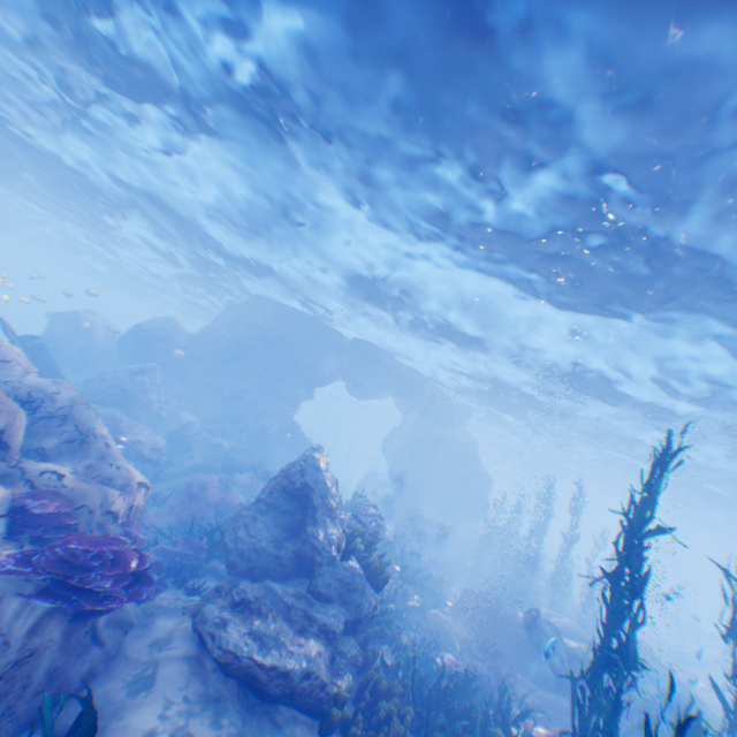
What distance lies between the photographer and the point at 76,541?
5.55 m

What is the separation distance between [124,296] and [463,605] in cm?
6228

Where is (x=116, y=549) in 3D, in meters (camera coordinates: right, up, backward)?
(-4.21, -3.03, -6.16)

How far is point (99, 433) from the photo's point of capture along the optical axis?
9477 mm

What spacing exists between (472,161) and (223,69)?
6.94 metres

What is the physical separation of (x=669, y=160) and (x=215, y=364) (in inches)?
970

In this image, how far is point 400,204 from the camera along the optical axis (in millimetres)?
11867

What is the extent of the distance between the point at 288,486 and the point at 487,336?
1279 cm

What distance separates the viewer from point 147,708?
5074mm

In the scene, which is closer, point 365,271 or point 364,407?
point 365,271

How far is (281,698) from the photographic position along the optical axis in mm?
5898

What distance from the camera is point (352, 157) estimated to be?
10758 mm

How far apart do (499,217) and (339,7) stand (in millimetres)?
6183

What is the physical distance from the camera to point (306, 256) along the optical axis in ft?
59.5

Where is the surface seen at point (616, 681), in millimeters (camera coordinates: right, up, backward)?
(3859, -4862, -5730)

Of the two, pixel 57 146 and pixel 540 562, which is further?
pixel 540 562

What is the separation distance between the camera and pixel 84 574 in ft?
17.7

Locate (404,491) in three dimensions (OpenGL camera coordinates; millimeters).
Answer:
(3127, -10572, -31766)

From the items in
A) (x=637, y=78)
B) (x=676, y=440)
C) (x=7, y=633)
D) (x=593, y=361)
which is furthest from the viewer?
(x=676, y=440)

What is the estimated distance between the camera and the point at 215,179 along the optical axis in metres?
14.8

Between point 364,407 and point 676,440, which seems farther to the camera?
point 364,407

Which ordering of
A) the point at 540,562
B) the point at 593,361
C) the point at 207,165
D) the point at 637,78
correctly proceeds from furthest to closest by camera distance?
1. the point at 540,562
2. the point at 593,361
3. the point at 207,165
4. the point at 637,78

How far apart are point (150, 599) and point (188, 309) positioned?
141 feet
